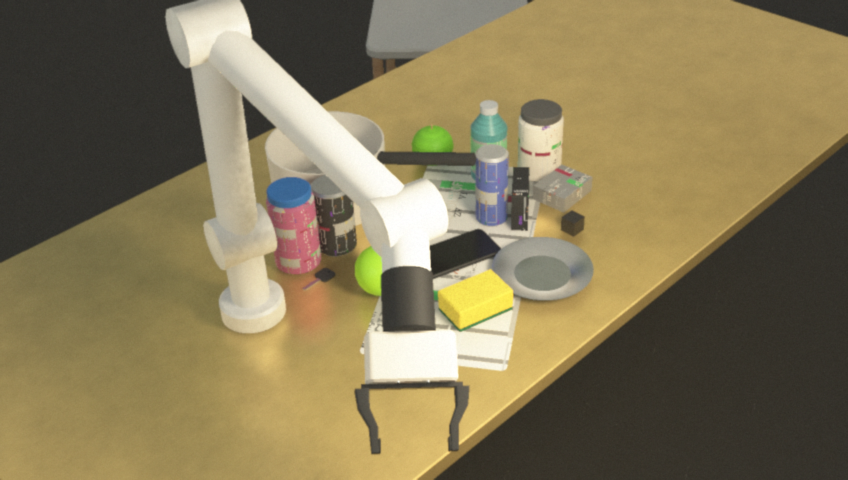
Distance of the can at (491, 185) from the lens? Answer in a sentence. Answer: From where the picture was taken, the can at (491, 185) is about 1.66m away.
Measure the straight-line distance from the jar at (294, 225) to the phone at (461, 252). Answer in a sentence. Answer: The phone at (461, 252) lies at a distance from the jar at (294, 225) of about 0.27m.
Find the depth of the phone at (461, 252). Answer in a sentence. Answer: From the viewpoint of this photo, the phone at (461, 252) is 1.65m away.
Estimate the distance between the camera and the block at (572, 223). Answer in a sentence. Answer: The depth of the block at (572, 223) is 1.68m.
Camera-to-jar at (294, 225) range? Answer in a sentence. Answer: The range from the camera to the jar at (294, 225) is 1.57m.
